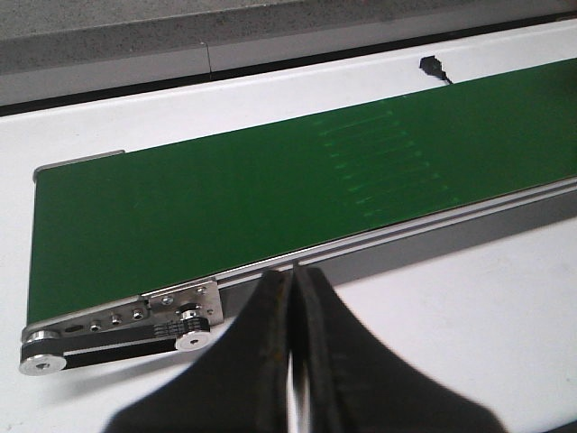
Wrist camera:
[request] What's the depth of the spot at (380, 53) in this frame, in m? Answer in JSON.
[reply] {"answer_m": 0.629}
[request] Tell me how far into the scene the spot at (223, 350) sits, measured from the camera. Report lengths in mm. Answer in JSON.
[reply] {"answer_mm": 78}
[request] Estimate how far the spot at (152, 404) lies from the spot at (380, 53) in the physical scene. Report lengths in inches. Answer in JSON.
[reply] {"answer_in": 24.8}
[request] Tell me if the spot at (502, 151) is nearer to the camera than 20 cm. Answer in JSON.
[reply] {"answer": false}
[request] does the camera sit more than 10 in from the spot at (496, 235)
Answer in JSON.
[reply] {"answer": true}
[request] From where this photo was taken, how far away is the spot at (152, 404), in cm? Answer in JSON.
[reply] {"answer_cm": 6.1}
